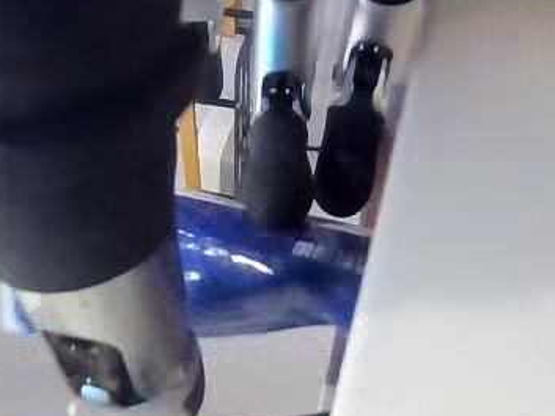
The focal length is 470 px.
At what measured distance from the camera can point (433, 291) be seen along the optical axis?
0.073 metres

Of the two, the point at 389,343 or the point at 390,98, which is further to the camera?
the point at 390,98

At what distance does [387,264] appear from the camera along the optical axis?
7.5 centimetres

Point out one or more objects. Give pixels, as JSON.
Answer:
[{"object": "blue tube", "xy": [241, 266]}]

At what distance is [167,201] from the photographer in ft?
0.232

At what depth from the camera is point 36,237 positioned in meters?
0.058

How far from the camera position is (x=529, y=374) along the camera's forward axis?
0.232 feet

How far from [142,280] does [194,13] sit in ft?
0.267

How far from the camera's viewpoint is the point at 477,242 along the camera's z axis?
2.81 inches

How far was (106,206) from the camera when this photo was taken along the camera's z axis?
2.37 inches

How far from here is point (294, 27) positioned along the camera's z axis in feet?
0.447

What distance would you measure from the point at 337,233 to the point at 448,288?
76 mm

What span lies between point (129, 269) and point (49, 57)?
34 mm

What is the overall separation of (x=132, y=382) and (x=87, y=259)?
28 millimetres

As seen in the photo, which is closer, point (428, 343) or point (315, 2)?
point (428, 343)

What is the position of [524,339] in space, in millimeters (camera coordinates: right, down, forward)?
(33, 18, 71)

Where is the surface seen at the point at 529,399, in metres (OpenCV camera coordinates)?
(0.034, 0.026, 0.071)
